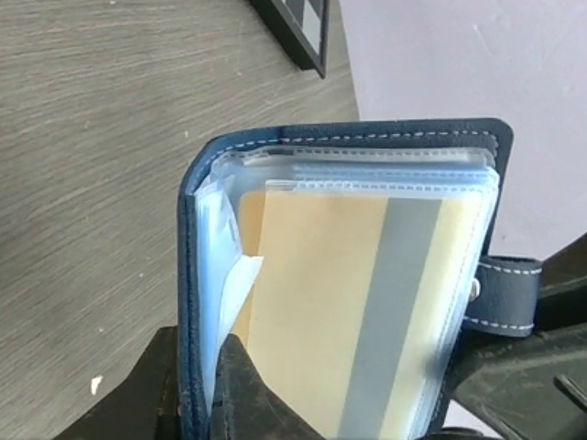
Camera distance of point x=455, y=312 in mm? Roughly is fine. ~166 millimetres
What depth does the camera see point x=509, y=24 at in mm? Roughly is fine. ~692 millimetres
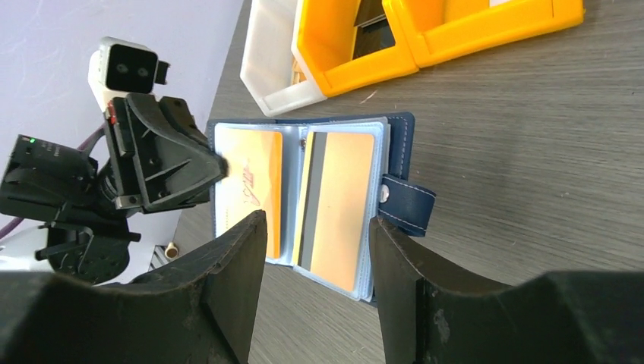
Camera distance of point x=137, y=20 in mm? Roughly is fine. ~622 millimetres
What depth does the camera see point x=393, y=25 at in mm? Roughly is fine. ~283 millimetres
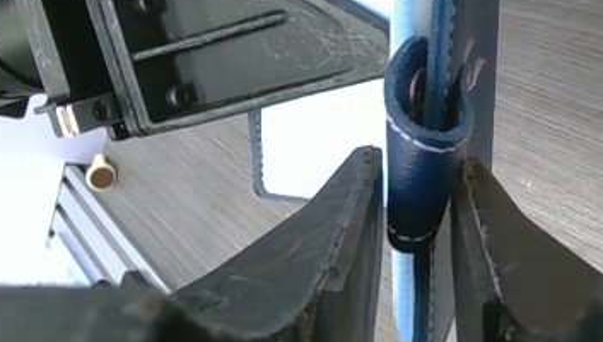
Camera distance of point x=509, y=252 in mm? Roughly is fine. ~90 millimetres
What depth does the camera see point x=43, y=156 at in mm? Roughly is fine. ~796 millimetres
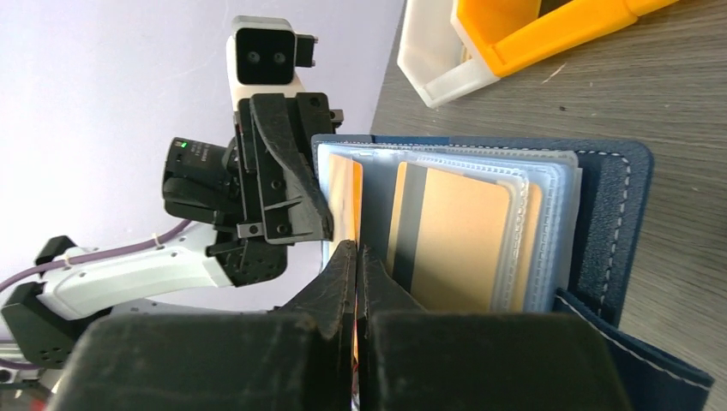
Camera distance of point x=162, y=328 in mm? Roughly is fine. ~33 millimetres
What depth does the camera see point x=459, y=388 at in mm? Roughly is fine. ~30 millimetres
